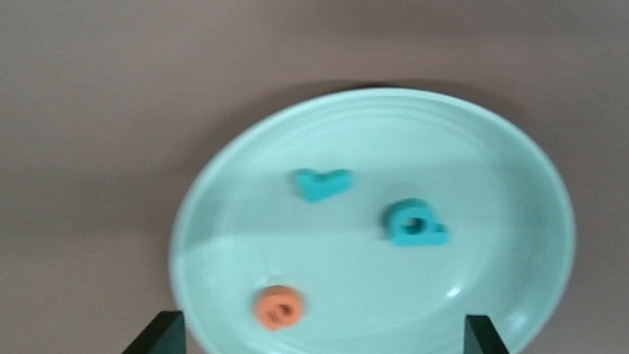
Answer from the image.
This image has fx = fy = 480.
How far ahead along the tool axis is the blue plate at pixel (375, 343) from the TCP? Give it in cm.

11.3 centimetres

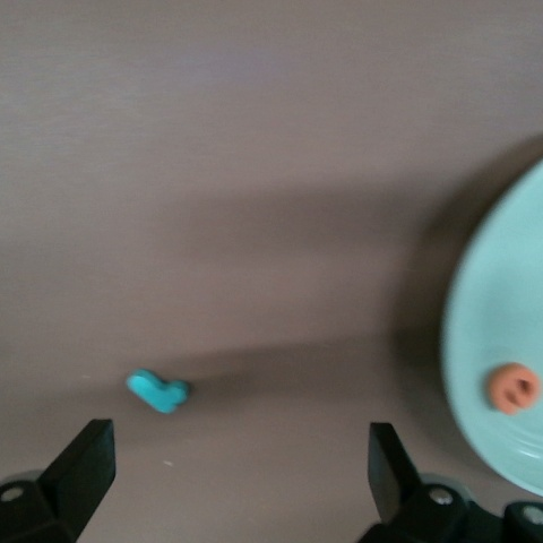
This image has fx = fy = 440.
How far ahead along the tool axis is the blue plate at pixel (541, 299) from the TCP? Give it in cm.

5.6 centimetres

